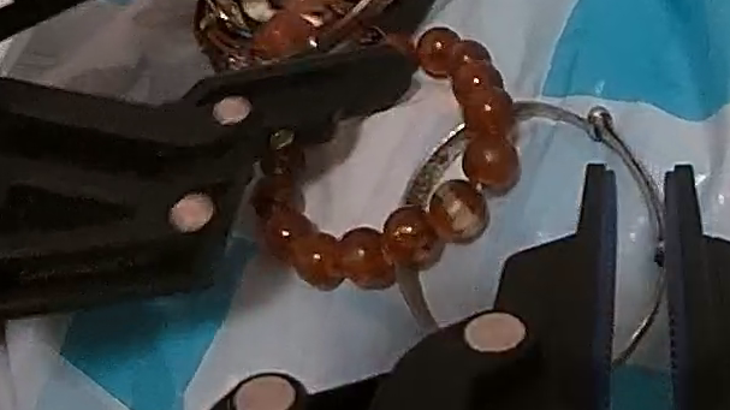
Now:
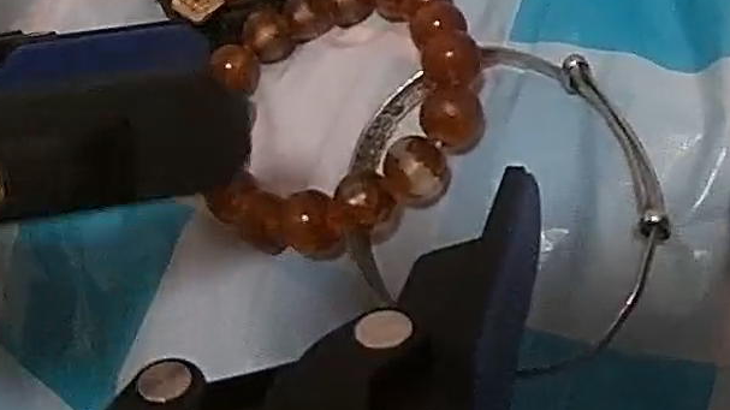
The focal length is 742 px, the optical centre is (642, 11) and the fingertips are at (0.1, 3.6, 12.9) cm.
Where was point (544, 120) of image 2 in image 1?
[571, 165]
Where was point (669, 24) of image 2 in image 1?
[684, 78]
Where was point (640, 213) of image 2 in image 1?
[654, 244]
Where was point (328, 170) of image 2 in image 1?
[379, 210]
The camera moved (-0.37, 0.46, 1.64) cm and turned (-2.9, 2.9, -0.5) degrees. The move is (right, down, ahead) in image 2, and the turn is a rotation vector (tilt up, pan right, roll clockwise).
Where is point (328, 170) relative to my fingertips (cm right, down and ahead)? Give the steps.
Same point in image 1: (379, 210)
Lens distortion: too large to triangulate
Depth by eye ≈ 13.8 cm
Right of the camera ≈ -6.3 cm
Down from the camera ≈ 3.2 cm
Offset = (right, down, depth) - fingertips = (-6.3, 3.2, 13.8) - (0.1, 3.6, 12.9) = (-6.4, -0.4, 0.9) cm
Would closing now pinch that exact spot? no
